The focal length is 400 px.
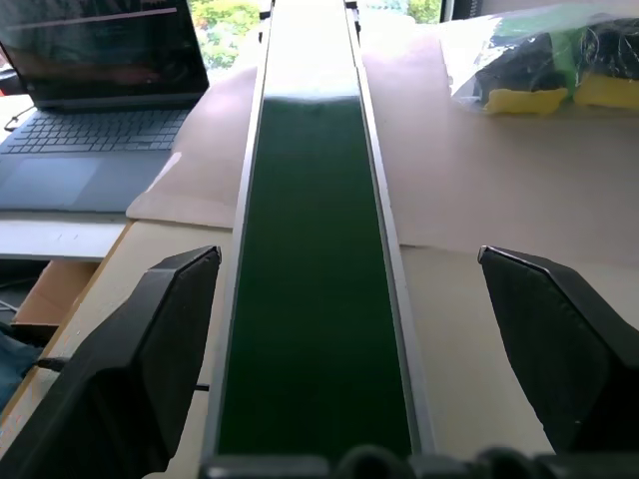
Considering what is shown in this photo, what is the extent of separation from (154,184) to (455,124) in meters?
0.291

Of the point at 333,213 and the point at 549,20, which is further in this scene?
the point at 549,20

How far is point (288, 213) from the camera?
8.88 inches

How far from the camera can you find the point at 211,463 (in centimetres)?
5.0

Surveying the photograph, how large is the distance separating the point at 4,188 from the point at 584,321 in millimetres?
609

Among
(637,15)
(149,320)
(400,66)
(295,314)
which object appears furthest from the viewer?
(400,66)

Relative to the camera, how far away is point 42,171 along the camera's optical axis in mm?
499

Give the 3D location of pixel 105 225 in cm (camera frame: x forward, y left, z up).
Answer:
(42.4, 23.3, 1.7)

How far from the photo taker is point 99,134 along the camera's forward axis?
21.44 inches

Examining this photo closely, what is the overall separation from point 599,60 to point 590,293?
385 mm

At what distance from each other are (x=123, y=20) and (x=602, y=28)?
551 millimetres

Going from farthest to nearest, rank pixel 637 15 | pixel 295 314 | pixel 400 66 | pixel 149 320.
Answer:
pixel 400 66, pixel 637 15, pixel 295 314, pixel 149 320

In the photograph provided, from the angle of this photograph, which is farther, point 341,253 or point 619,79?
point 619,79

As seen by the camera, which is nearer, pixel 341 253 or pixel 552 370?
pixel 552 370

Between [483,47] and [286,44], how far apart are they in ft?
0.655

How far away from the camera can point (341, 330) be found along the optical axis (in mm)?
174

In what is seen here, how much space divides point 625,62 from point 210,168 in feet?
1.247

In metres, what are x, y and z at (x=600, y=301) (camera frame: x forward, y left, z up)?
(0.069, -0.050, -0.011)

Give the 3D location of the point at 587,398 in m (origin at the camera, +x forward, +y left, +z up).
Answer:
(0.064, -0.044, -0.026)

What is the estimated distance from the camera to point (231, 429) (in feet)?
0.489

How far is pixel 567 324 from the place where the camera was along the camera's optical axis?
0.069 metres

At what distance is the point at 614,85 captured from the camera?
35.8cm

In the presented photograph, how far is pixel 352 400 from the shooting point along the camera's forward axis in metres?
0.154
